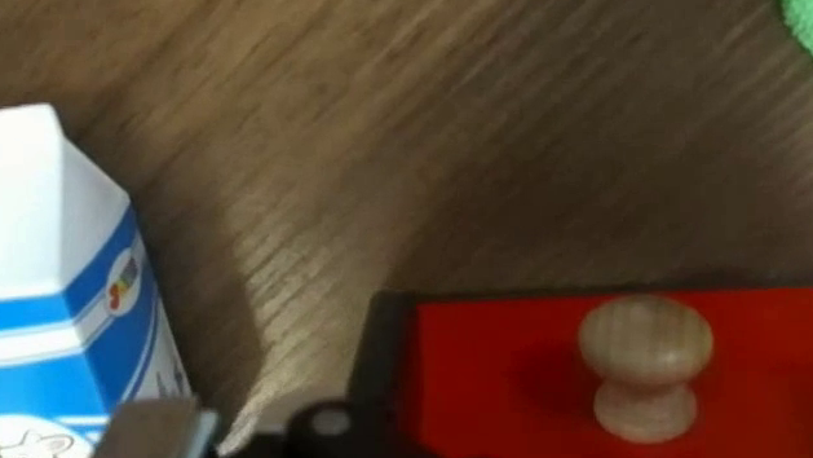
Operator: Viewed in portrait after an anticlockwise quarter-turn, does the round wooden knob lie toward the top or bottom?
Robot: Top.
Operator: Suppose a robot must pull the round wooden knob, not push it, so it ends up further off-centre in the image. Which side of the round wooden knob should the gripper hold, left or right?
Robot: Right.
